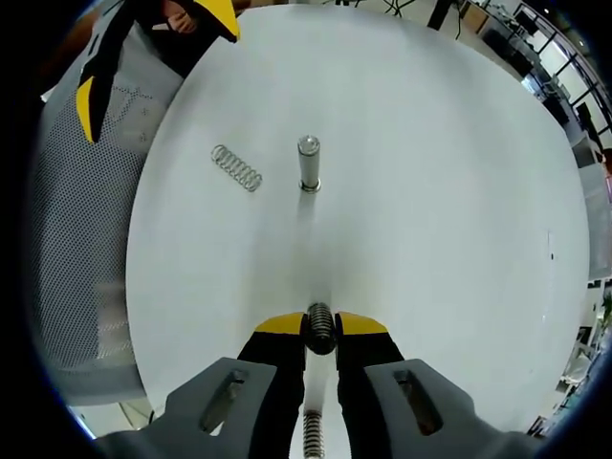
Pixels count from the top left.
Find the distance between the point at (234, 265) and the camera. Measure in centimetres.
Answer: roughly 14.5 cm
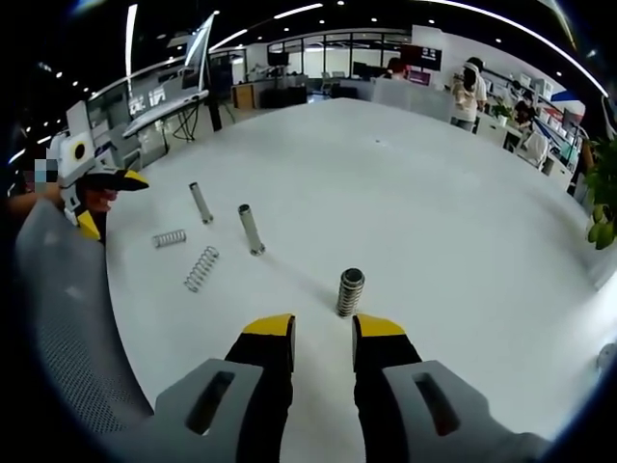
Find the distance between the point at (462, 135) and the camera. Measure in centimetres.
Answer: roughly 61.0 cm
